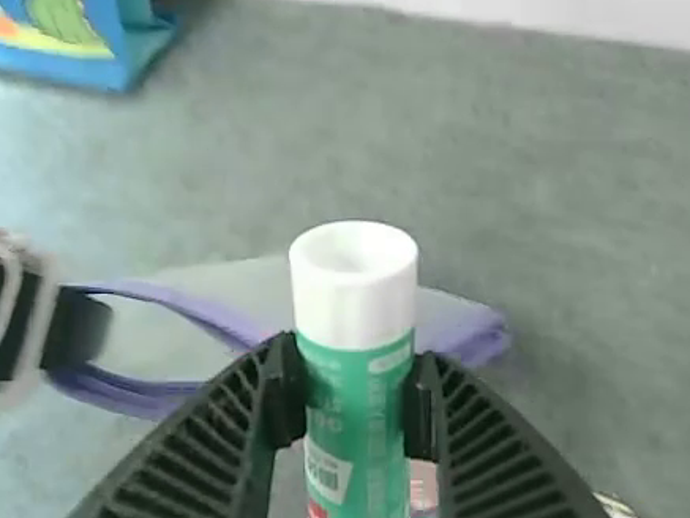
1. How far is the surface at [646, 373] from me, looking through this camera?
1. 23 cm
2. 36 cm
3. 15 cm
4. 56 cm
2.
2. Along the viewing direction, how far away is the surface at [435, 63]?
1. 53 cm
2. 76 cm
1.
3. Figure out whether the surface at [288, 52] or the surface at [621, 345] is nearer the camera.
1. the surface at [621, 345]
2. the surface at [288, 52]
1.
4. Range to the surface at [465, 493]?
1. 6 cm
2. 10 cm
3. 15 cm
2.
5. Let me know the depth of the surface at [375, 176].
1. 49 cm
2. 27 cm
1.
